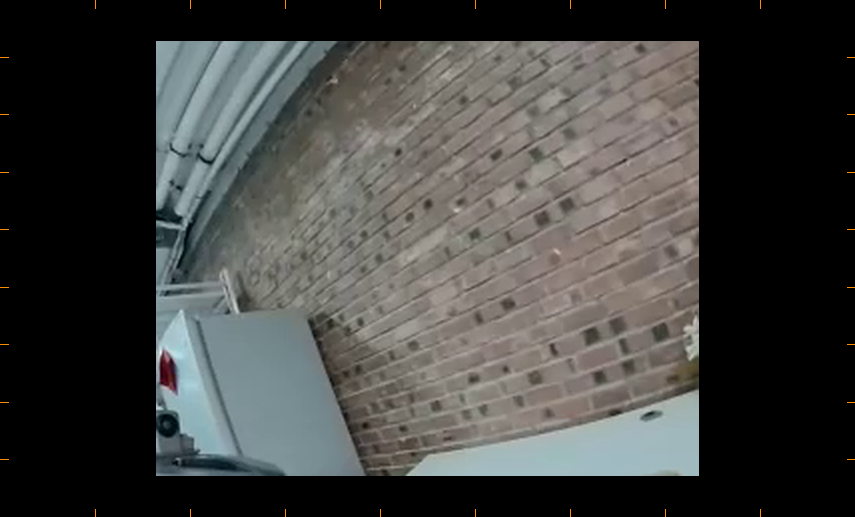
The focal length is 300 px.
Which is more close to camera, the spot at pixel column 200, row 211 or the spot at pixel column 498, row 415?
spot at pixel column 498, row 415
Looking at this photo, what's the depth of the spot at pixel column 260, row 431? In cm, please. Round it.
76
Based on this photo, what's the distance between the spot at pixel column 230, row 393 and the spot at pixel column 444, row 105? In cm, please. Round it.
120
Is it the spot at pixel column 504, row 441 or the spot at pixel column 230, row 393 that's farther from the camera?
spot at pixel column 504, row 441
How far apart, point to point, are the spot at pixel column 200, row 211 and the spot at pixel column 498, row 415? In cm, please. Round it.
229
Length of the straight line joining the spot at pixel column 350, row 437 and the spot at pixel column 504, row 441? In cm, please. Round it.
69
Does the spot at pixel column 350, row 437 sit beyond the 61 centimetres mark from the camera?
yes
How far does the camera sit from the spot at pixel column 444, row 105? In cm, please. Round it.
106
